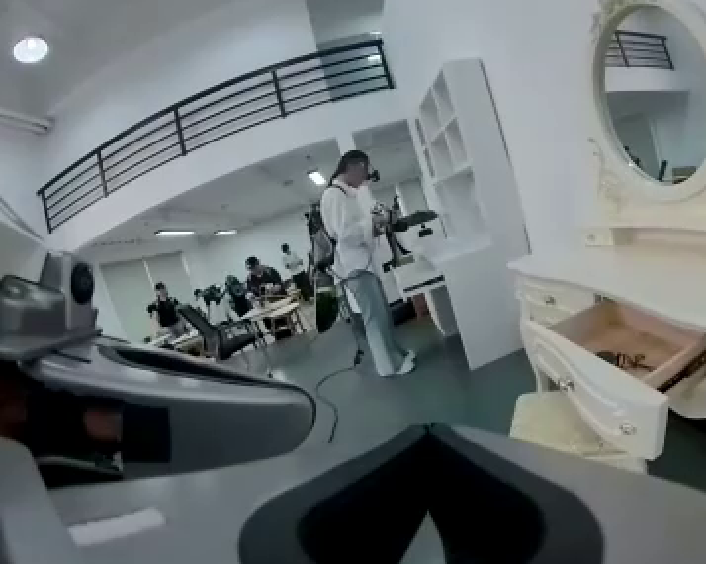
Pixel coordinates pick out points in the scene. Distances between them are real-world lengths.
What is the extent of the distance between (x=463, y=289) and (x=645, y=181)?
1.149 metres

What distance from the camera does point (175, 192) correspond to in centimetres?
382.3

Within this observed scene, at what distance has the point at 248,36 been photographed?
3538mm

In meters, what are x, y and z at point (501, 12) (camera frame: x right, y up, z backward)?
(0.641, 1.364, -1.046)

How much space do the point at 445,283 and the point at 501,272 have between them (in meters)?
0.359

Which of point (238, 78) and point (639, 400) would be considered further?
point (238, 78)

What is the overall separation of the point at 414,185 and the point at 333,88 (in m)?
2.489

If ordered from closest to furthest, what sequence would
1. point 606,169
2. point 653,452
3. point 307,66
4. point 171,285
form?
point 653,452
point 606,169
point 307,66
point 171,285

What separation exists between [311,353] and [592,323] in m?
2.897

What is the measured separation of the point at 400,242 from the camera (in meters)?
3.239

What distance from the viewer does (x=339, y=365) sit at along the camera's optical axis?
266.0cm

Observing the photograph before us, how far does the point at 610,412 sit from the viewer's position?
32.3 centimetres

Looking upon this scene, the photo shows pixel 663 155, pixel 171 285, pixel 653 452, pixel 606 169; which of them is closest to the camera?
pixel 653 452

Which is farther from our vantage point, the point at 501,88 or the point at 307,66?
the point at 307,66

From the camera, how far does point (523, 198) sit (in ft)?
5.011

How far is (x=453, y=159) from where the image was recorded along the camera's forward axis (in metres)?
1.810

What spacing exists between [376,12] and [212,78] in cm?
249.9

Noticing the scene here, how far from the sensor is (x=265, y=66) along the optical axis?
3.587m

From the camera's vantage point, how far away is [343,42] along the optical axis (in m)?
3.747

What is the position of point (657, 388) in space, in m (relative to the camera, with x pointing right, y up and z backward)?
(0.490, -0.189, -0.312)

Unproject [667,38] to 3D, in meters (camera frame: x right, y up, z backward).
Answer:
(0.801, 0.701, -0.373)

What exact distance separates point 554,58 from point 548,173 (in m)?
0.543

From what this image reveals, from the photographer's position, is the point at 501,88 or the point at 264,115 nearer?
the point at 501,88
